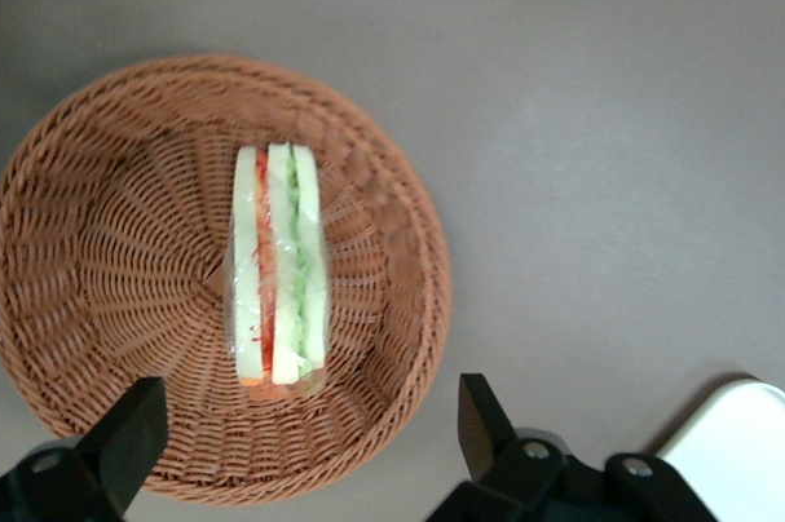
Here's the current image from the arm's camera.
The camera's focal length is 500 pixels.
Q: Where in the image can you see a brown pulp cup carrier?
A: Not found.
